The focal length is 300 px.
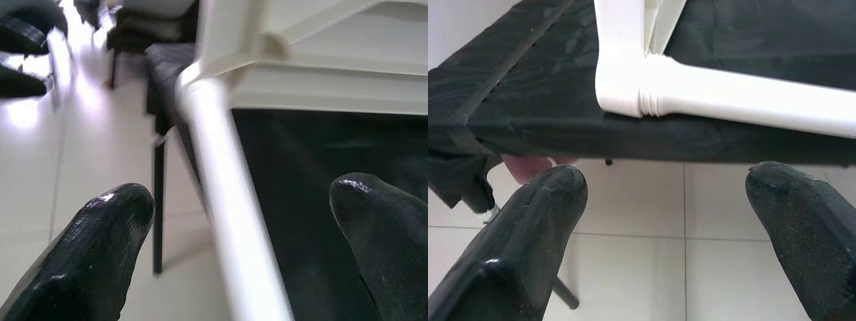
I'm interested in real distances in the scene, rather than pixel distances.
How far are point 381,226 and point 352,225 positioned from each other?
0.01 meters

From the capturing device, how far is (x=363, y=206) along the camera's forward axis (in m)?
0.08

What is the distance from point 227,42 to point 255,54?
29mm

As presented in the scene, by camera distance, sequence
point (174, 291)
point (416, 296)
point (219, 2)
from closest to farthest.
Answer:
point (416, 296)
point (219, 2)
point (174, 291)

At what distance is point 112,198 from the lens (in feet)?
0.27

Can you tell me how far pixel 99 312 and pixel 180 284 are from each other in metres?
0.84

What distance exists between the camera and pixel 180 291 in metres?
0.83

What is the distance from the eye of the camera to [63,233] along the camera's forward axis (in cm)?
6.9

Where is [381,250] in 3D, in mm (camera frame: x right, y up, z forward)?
(42, -22, 75)

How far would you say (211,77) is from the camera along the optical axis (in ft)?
0.96

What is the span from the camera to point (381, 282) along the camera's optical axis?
7.5cm

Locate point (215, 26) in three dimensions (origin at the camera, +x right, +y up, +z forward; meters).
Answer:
(0.001, 0.119, 0.270)

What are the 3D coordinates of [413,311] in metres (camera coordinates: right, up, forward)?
(0.043, -0.033, 0.065)

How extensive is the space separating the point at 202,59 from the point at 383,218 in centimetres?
24.2

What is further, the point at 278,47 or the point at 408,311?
the point at 278,47

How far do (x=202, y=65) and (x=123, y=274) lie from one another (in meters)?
0.24

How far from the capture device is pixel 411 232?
0.07 meters

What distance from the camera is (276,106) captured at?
314 mm

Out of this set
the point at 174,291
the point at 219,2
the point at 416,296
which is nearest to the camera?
the point at 416,296

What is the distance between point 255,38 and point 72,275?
0.27 m

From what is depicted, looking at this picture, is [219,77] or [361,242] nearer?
[361,242]

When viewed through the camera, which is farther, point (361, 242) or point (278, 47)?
point (278, 47)

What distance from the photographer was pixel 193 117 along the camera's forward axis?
271 millimetres
